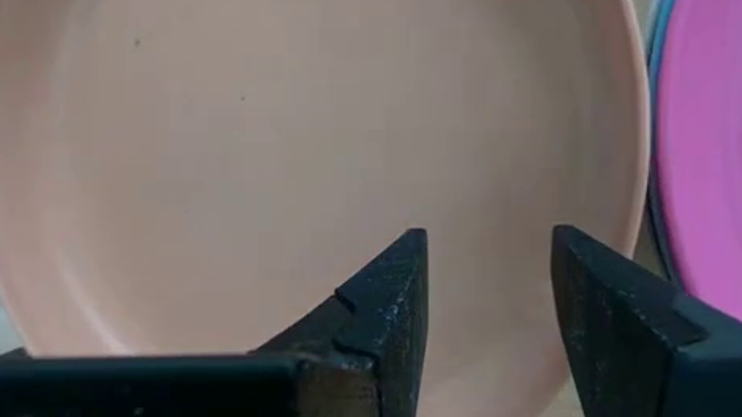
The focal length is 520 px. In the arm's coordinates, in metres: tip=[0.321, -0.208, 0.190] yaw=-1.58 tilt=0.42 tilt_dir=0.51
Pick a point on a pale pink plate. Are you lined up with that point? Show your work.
Pale pink plate: pixel (299, 65)
Going straight down, the gripper lands at: (510, 226)
Offset right in the image ≈ -0.065 m
Offset up in the image ≈ 0.048 m
Image right, in the arm's axes = (cos(yaw), sin(yaw)) = (cos(-1.58), sin(-1.58)) = (-0.009, -1.000)
Image up, in the arm's axes = (-sin(yaw), cos(yaw)) = (1.000, -0.009)
Move = offset right * image right + offset up * image up = -0.065 * (-0.009, -1.000) + 0.048 * (1.000, -0.009) = (0.049, 0.065) m
Goal = tip + move = (0.321, -0.208) + (0.049, 0.065) = (0.370, -0.143) m
Length of the move = sqrt(0.049^2 + 0.065^2) = 0.081 m
Lined up (within 0.02 m)? 0.081 >= 0.02, so no
